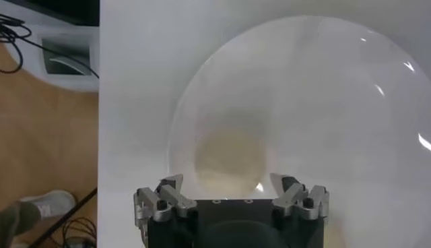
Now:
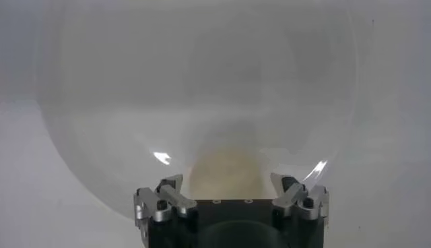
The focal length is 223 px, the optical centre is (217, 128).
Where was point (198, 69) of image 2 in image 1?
[296, 144]
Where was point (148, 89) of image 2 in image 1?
[252, 157]
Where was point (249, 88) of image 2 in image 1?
[339, 164]
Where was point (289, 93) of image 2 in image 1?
[375, 172]
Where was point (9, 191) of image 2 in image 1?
[124, 228]
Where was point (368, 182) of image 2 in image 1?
out of view
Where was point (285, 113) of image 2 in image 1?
[369, 189]
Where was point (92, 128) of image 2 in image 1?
[201, 185]
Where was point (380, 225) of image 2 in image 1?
out of view
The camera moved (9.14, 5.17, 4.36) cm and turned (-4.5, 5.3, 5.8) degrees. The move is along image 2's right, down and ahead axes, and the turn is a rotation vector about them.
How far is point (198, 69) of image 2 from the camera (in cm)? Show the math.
Match in image 1: (296, 144)
Lens distortion: small
With the camera's turn undone = (296, 144) rotated by (4.5, -5.3, -5.8) degrees = (274, 119)
Disparity in x = 274 - 198 = 76 px
Pixels from centre = 274 - 217 = 57 px
Depth = (focal length * move right - pixels from centre * move ahead) / disparity = (223 * 9.14 - 57 * 4.36) / 76 = (2038.22 - 248.52) / 76 = 1789.7 / 76 = 23.5 cm
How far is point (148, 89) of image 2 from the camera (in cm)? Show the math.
Match in image 1: (252, 157)
Lens distortion: small
With the camera's turn undone = (252, 157) rotated by (4.5, -5.3, -5.8) degrees = (233, 137)
Disparity in x = 233 - 148 = 85 px
Pixels from centre = 233 - 217 = 16 px
Depth = (focal length * move right - pixels from centre * move ahead) / disparity = (223 * 9.14 - 16 * 4.36) / 85 = (2038.22 - 69.76) / 85 = 1968.46 / 85 = 23.2 cm
